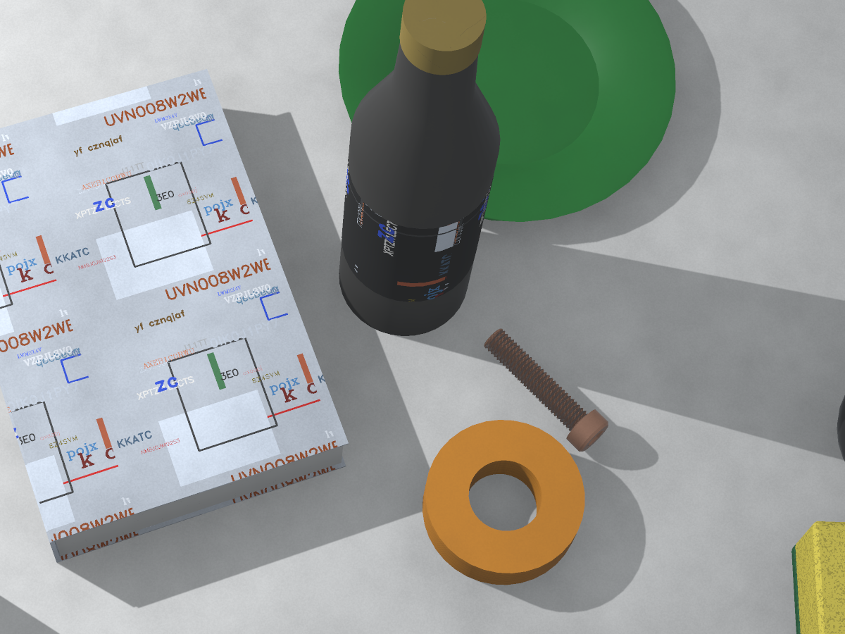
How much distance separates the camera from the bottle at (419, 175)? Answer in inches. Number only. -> 30.8
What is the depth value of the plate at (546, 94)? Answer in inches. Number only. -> 38.2
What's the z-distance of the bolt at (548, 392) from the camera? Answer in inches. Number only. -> 35.4
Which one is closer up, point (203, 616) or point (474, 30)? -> point (474, 30)
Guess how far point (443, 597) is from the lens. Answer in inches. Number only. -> 34.4
